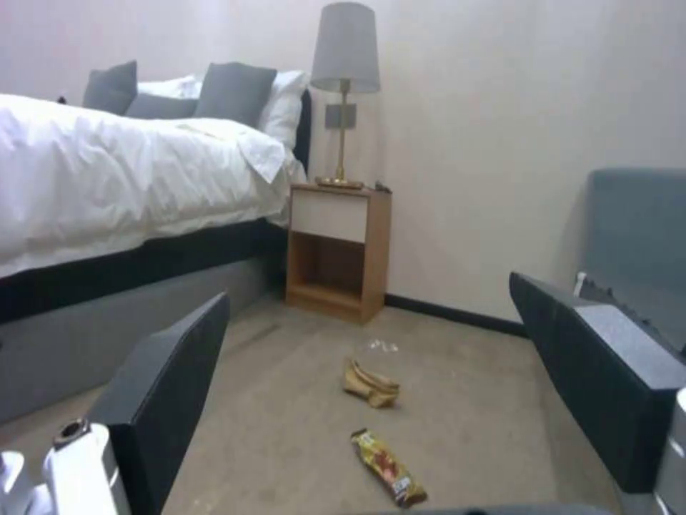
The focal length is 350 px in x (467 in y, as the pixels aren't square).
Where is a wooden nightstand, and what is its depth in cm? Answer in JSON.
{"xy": [339, 233], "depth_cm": 153.1}
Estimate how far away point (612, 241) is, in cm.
125.7
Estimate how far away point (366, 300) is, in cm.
156.7
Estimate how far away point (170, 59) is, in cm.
230.5
